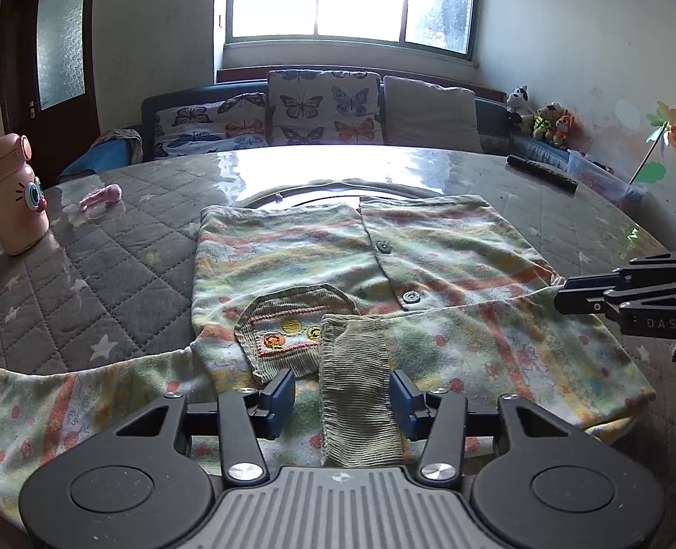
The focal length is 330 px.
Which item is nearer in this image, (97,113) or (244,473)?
(244,473)

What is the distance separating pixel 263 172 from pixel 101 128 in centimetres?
189.1

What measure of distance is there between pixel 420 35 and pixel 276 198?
280.3 cm

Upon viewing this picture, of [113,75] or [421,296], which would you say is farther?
[113,75]

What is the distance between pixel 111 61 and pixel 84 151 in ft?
2.06

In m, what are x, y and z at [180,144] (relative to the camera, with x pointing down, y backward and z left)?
(-0.650, -1.417, 0.772)

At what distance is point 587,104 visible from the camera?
1.36 metres

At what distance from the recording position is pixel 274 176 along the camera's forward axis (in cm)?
43.8

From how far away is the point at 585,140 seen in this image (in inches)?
57.48

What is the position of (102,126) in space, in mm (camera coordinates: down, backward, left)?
(-944, -1511, 1448)

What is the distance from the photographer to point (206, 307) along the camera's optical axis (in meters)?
0.21

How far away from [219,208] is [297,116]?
4.872 feet

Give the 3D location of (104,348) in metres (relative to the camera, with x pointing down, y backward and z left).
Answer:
(0.048, -0.185, 0.164)

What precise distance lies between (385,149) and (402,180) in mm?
162

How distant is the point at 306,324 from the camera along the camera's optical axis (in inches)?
8.39

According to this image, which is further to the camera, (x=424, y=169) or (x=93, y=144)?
(x=93, y=144)

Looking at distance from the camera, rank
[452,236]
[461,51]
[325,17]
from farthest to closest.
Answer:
[461,51]
[325,17]
[452,236]

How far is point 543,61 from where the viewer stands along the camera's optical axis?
160.1 cm

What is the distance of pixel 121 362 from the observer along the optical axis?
16.2 cm

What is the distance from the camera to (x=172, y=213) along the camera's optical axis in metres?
0.34

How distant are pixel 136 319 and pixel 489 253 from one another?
308 millimetres

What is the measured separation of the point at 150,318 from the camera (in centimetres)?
21.2

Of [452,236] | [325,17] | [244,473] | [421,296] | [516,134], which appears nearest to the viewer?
[244,473]
